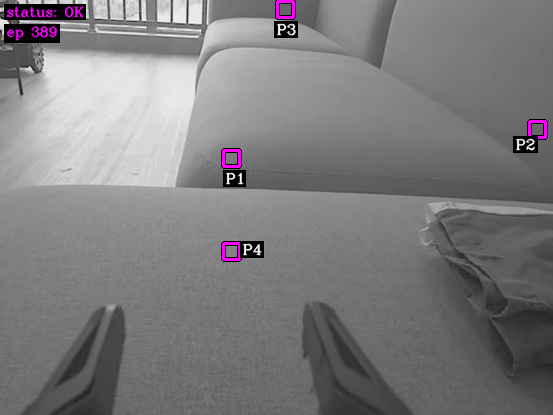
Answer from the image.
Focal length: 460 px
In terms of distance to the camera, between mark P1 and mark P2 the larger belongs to mark P2.
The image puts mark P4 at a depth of 37 centimetres.
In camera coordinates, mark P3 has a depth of 282 centimetres.
